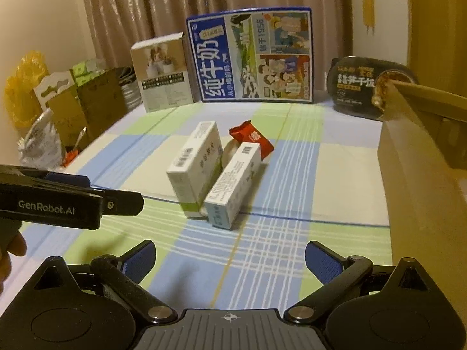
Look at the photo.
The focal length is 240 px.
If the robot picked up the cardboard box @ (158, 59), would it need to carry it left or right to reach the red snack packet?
right

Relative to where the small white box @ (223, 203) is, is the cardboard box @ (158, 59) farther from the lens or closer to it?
farther

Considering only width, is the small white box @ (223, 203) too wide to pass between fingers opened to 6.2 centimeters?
no

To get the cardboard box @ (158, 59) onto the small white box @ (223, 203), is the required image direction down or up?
down

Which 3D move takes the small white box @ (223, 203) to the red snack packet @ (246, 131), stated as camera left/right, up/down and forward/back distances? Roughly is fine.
3 centimeters right, 10 centimeters up, 11 centimeters forward

